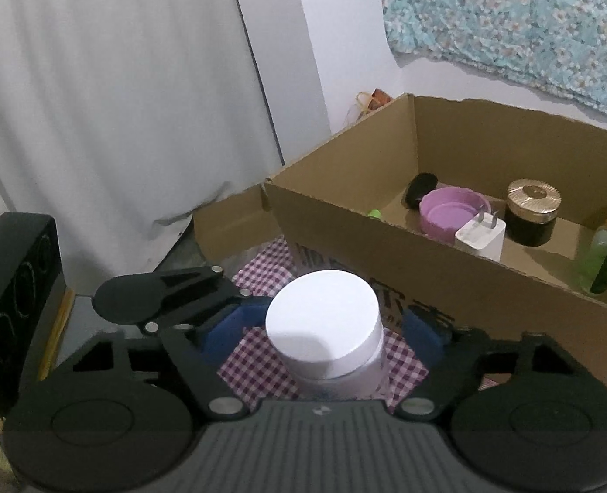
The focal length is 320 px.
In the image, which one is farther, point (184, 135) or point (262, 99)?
point (262, 99)

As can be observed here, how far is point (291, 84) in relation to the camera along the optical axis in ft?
3.363

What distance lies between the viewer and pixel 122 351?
0.241 ft

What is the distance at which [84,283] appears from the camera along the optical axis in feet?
2.902

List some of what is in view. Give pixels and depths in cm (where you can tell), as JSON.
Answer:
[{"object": "dark gold-lidded jar", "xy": [531, 216], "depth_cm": 24.1}, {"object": "purple lid", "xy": [454, 208], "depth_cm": 29.6}, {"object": "white-lidded jar", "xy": [324, 332], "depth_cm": 10.5}, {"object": "black speaker", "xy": [8, 299]}, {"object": "white charger", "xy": [481, 237], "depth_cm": 22.4}, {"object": "cardboard box", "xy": [470, 299], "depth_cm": 17.0}]

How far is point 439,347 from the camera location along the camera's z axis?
85 mm

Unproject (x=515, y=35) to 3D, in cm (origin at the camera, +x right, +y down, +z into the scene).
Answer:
(83.3, -83.0, 85.0)

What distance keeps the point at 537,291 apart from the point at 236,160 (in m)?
1.221

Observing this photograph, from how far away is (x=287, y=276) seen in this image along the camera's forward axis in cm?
30.2

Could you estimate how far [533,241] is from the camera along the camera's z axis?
9.83 inches

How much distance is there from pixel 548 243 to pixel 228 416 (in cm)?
31.9

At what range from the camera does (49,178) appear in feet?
2.301

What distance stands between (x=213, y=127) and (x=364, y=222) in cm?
106.0

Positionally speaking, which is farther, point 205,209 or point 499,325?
point 205,209

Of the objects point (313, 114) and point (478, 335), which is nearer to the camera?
point (478, 335)

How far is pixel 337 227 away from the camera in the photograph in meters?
0.218

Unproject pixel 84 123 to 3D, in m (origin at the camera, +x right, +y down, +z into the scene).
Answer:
(-0.659, -0.353, 0.738)

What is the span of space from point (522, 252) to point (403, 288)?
14.6 cm
